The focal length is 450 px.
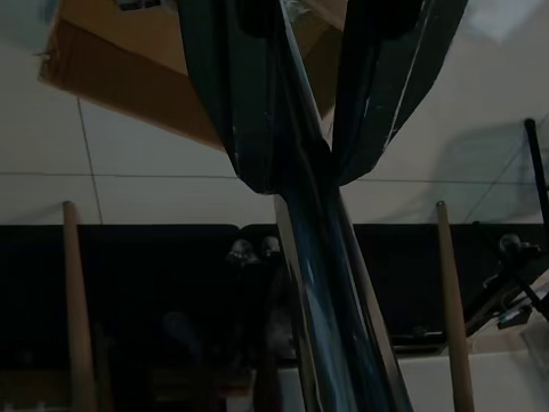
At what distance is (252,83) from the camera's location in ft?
0.246

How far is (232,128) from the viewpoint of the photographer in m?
0.084

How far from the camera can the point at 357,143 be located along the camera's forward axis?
0.093 meters

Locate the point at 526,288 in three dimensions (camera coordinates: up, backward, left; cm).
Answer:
(-21.4, -117.9, -65.5)

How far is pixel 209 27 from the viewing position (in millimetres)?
69

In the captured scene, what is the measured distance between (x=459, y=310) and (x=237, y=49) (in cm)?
119.3

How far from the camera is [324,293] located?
0.087 meters

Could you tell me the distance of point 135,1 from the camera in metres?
0.732

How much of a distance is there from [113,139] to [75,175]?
0.140 m

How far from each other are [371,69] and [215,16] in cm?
2.6

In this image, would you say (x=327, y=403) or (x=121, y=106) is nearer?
(x=327, y=403)

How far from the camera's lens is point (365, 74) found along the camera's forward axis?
0.077m

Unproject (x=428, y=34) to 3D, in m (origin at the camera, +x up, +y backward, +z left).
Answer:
(0.026, -0.072, -0.024)

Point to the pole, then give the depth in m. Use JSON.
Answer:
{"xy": [336, 334], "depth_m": 0.084}

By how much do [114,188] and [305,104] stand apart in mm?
1022

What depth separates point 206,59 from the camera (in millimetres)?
74

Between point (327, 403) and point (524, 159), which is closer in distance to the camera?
point (327, 403)

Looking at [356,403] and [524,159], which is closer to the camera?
[356,403]
